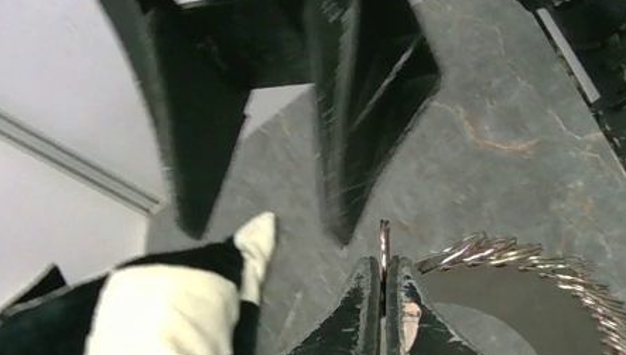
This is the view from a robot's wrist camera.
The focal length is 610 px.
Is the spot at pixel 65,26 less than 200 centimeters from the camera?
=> Yes
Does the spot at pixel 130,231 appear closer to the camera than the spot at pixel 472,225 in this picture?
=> No
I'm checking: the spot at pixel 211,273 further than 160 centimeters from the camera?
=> No
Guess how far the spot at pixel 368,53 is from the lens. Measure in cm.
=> 20.0 centimeters
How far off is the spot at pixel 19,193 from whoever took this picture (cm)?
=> 96.2 centimeters
